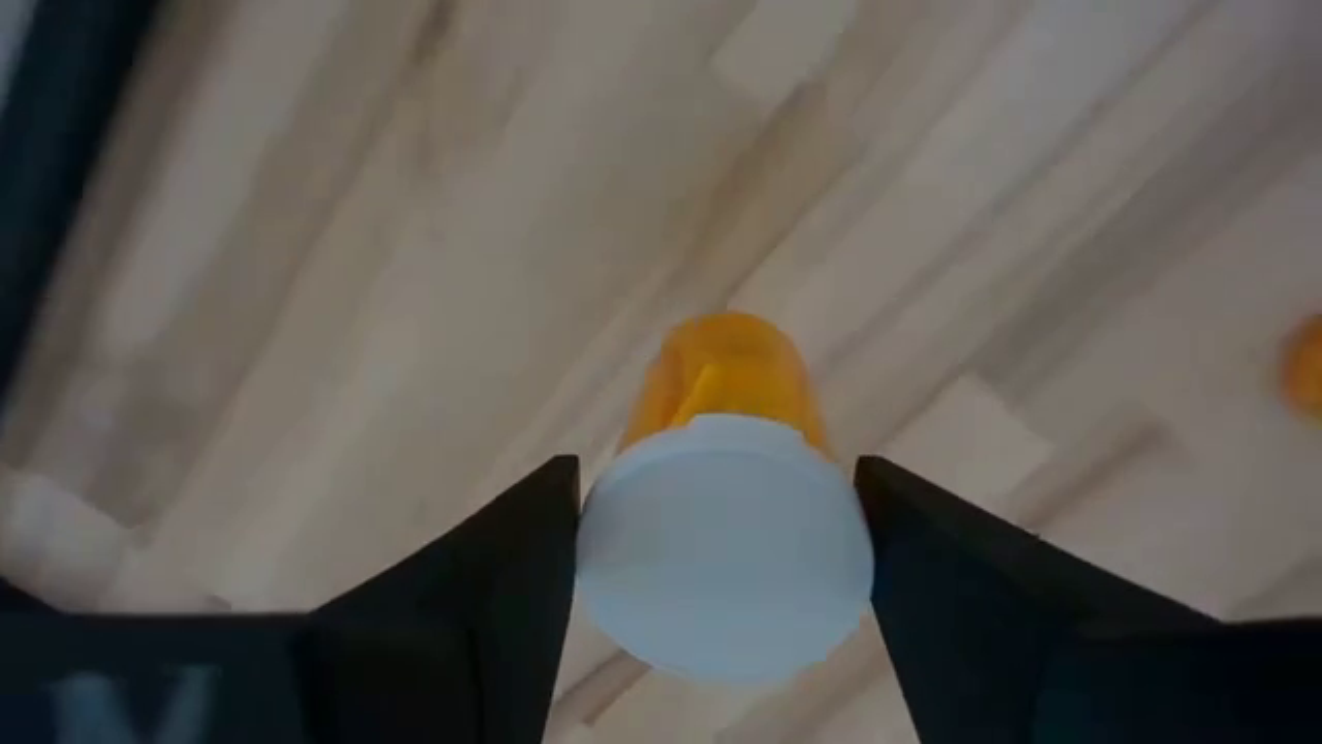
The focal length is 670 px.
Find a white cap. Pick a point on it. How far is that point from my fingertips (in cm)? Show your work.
Where the fingertips would meet: pixel (727, 496), depth: about 11.0 cm
White cap: pixel (724, 530), depth: about 9.4 cm
Ahead = object depth - fingertip depth = 9.4 - 11.0 = -1.6 cm
Right of the fingertips: about -0.2 cm
Down from the fingertips: about 0.2 cm
Total distance = sqrt(ahead^2 + right^2 + down^2) = sqrt((-1.6)^2 + (-0.2)^2 + 0.2^2) = 1.6 cm
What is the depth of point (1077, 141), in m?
0.182
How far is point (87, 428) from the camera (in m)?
0.240
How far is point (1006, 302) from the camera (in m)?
0.199
